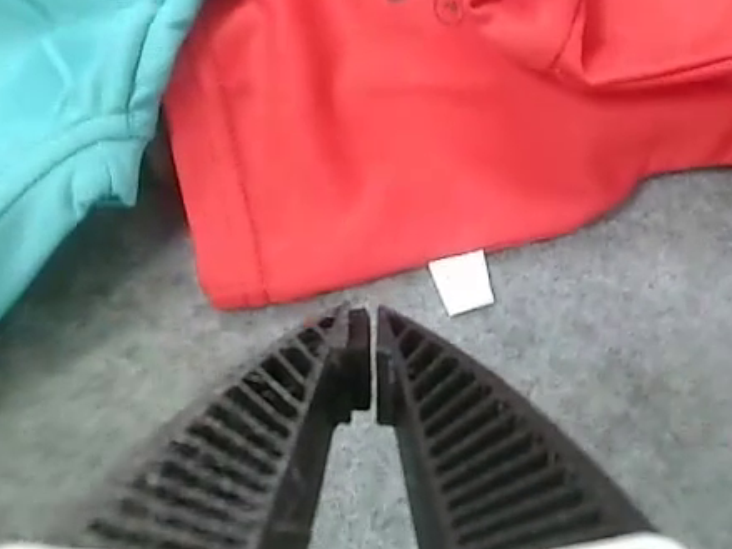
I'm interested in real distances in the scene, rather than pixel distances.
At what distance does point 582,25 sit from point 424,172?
0.206 feet

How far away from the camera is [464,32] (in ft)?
0.761

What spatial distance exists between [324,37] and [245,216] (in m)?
0.062

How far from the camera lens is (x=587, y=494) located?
0.293ft

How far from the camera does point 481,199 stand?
0.224m

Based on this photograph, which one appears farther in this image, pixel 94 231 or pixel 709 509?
pixel 94 231

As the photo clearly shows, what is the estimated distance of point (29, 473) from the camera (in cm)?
22.1

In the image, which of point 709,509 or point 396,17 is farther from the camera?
point 396,17

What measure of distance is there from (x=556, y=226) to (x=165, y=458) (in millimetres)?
153

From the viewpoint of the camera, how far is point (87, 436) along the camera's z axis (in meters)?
0.222

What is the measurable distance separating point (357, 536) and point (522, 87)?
0.453 feet

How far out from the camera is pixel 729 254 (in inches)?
8.73

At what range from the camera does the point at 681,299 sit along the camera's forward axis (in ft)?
0.720

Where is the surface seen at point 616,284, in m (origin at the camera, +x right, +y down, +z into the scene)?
(0.074, 0.003, 0.222)

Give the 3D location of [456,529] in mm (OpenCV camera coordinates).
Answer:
(10, 29, 88)

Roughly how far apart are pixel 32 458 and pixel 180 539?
15.5 cm

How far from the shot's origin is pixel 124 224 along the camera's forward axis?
23.6cm

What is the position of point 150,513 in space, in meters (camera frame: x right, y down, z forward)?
(-0.024, 0.027, 0.089)

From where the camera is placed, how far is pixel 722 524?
205 mm

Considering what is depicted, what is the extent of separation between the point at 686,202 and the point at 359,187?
0.329ft
